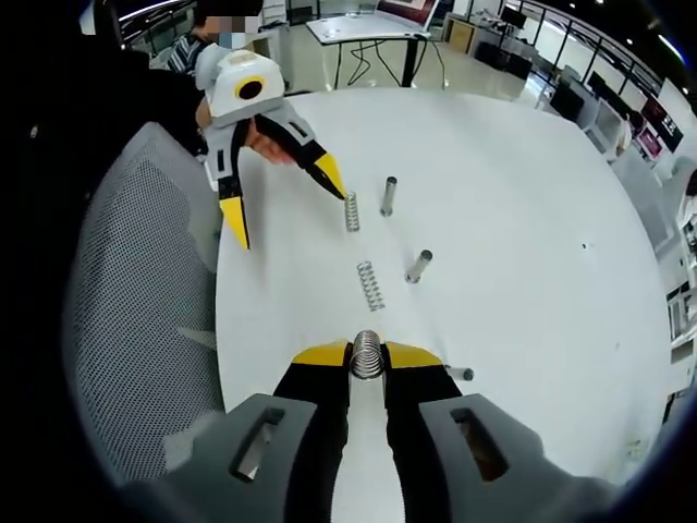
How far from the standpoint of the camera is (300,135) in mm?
211

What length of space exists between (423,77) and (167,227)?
8.761 ft

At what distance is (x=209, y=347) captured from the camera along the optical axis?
0.787ft

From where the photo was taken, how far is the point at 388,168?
1.157 feet

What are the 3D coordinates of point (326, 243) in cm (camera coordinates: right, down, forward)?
(-3.7, -1.1, 28.1)

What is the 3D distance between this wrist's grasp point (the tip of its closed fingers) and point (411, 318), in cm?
12.5

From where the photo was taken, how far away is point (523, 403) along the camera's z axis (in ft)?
0.59

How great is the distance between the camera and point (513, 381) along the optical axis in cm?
19.6

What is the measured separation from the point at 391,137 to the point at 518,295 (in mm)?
343

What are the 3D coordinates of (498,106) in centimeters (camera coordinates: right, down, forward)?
(42.6, -43.9, 49.3)

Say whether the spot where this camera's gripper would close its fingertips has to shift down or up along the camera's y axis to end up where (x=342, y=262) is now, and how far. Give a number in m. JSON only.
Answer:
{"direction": "up", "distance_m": 0.051}

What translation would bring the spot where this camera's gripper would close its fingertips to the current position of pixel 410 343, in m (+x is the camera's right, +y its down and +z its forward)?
(0.052, 0.033, 0.099)

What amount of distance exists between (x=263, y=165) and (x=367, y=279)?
26.5cm

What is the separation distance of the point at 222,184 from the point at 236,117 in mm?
67

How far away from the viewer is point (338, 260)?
0.27 m

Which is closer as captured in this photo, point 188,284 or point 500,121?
point 188,284

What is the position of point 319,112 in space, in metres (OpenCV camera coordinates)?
(-0.079, -0.302, 0.431)

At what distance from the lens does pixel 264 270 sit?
260 mm

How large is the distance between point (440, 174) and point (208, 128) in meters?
0.34

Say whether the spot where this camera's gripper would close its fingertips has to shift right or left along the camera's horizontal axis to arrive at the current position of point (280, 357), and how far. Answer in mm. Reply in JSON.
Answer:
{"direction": "left", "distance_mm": 82}

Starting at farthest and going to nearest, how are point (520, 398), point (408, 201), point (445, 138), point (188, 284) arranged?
point (445, 138)
point (408, 201)
point (188, 284)
point (520, 398)

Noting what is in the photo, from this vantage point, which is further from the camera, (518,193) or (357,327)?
(518,193)

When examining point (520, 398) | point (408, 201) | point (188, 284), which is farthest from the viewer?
point (408, 201)

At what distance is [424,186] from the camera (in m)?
0.34

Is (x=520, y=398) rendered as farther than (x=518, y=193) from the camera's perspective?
No

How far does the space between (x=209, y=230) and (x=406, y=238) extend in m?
0.28

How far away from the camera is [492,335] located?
227 millimetres
